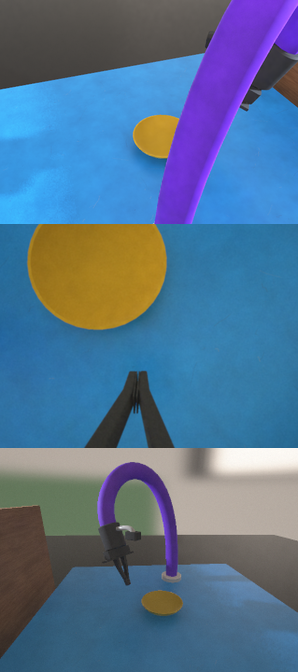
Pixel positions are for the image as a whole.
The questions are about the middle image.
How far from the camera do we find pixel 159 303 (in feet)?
0.761

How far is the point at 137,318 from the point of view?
0.760 feet

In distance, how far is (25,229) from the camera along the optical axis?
0.766ft

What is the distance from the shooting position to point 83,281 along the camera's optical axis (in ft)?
0.749

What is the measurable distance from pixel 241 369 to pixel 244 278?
0.343 ft

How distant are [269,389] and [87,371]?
20.7 cm

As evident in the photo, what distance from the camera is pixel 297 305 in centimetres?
23.2

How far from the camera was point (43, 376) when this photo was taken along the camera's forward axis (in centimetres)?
23.1

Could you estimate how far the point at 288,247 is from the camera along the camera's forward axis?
233mm

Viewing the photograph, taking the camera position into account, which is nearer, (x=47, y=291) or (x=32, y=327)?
(x=47, y=291)

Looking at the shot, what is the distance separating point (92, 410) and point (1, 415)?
97 millimetres

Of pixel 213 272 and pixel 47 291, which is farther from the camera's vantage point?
pixel 213 272

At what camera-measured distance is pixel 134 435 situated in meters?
0.230

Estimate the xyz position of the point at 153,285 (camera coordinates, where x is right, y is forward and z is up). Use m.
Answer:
(0.005, 0.212, 0.052)

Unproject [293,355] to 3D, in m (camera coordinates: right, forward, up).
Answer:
(0.166, 0.231, -0.023)

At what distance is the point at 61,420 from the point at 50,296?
0.133 meters
